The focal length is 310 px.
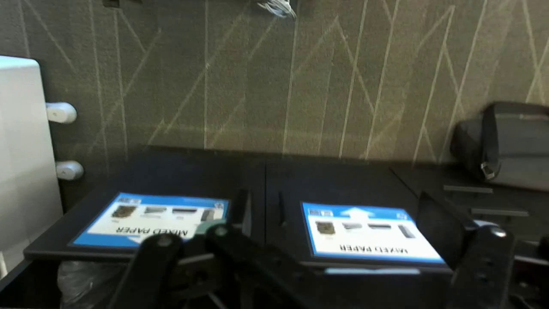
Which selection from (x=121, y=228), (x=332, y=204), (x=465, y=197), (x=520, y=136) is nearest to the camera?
(x=121, y=228)

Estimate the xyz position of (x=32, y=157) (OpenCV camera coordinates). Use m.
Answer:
(-0.840, 0.004, 1.086)

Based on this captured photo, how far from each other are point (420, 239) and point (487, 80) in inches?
31.81

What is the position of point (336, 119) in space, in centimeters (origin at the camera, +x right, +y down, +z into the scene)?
(23.2, -14.2, 122.2)

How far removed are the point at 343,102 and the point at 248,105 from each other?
1.191 ft

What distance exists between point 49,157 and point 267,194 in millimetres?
883

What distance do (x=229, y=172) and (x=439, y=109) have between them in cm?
83.7

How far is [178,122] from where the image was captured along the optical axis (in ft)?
3.987

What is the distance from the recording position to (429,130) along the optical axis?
1.240 m

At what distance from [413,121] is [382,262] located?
76.8 cm

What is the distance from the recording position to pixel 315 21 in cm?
110.2

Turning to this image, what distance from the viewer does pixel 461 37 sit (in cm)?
112.8

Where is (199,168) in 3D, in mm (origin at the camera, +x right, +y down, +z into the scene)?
(-254, 41, 1038)

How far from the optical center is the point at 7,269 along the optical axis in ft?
3.301

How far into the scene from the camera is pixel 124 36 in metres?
1.104

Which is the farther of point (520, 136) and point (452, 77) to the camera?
point (452, 77)

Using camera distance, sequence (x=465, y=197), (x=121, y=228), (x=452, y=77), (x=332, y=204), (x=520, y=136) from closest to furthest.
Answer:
1. (x=121, y=228)
2. (x=332, y=204)
3. (x=465, y=197)
4. (x=520, y=136)
5. (x=452, y=77)

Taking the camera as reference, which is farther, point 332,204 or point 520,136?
point 520,136

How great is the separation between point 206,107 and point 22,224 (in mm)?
735

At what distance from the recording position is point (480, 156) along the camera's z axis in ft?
3.445

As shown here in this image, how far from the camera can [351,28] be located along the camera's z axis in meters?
1.112

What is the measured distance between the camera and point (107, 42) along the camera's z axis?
1.109m

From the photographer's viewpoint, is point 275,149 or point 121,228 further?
point 275,149
